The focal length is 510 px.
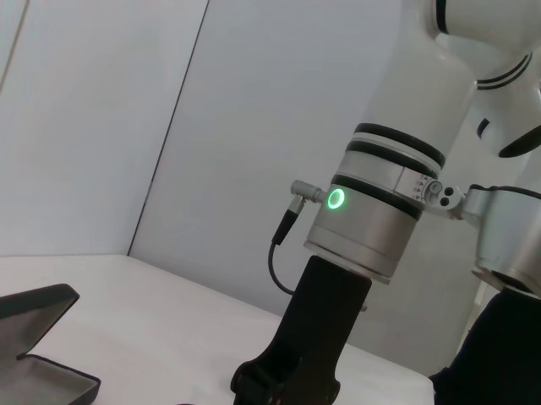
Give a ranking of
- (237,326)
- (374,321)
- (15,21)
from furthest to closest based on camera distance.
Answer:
(374,321)
(237,326)
(15,21)

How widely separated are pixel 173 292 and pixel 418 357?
0.416 metres

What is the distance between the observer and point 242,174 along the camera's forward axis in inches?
37.07

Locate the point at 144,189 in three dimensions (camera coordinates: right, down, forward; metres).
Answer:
(-0.226, -0.030, 0.963)

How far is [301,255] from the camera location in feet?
2.975

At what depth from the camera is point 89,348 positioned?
1.660 feet

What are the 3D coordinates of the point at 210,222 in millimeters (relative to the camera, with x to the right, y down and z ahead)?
(-100, 32, 951)

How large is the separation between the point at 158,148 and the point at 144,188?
0.081 m

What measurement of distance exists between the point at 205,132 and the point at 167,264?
10.21 inches

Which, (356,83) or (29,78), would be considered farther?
(356,83)

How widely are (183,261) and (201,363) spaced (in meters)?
0.412

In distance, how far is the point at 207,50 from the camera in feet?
3.200

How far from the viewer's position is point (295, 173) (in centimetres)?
91.6

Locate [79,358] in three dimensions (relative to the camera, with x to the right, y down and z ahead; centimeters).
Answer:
(-17.0, 14.1, 47.7)

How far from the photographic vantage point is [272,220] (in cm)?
92.2

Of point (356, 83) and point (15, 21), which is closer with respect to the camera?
point (15, 21)

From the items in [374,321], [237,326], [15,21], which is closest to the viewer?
[15,21]

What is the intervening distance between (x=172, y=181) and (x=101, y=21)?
325 mm

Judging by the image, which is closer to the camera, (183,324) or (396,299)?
(183,324)

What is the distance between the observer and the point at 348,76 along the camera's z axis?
35.62 inches

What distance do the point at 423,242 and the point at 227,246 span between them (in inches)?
13.49

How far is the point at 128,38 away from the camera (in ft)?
2.640

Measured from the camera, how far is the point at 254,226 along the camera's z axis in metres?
0.931
